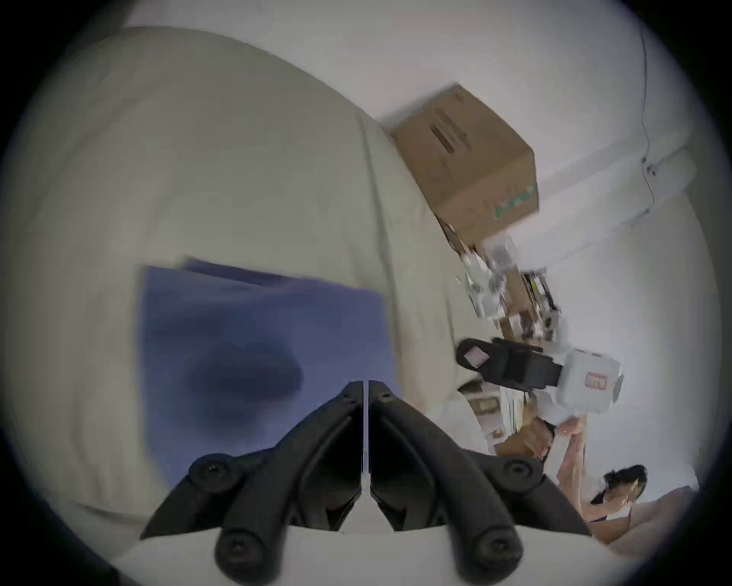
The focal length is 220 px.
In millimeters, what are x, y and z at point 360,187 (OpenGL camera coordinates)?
(-12, 217, -407)

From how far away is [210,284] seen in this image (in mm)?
140

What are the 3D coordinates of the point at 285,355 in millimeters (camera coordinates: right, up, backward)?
(-66, -50, -164)

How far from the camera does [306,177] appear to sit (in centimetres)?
28.8

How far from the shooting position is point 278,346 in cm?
16.2

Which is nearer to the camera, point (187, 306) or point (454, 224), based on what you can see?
point (187, 306)

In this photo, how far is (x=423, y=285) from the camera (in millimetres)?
437

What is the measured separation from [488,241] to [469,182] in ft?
2.223

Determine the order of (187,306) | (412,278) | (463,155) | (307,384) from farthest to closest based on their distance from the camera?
(463,155)
(412,278)
(307,384)
(187,306)

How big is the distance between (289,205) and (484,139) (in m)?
0.886

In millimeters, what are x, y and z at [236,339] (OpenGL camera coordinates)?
(-96, -33, -139)

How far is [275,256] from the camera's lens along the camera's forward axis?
0.669 ft

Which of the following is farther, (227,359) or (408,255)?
(408,255)

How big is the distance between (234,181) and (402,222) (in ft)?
1.246

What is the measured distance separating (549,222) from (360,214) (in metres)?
2.479

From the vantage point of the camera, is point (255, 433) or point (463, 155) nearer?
point (255, 433)

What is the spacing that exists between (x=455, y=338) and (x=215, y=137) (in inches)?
22.53

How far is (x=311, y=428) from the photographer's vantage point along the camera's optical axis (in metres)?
0.067

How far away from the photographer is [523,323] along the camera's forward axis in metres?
1.356

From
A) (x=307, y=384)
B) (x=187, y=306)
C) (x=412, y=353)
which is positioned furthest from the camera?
(x=412, y=353)

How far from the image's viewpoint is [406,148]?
0.920 metres

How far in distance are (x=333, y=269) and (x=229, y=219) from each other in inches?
5.19

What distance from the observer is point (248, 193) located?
0.668 ft
